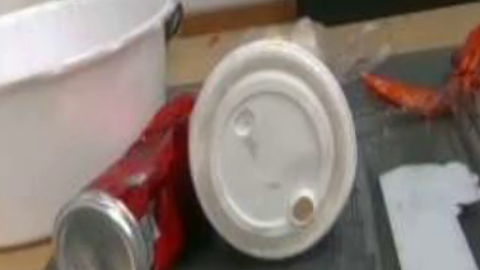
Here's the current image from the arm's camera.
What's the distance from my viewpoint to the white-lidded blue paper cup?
33.0 centimetres

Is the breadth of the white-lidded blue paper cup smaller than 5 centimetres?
no

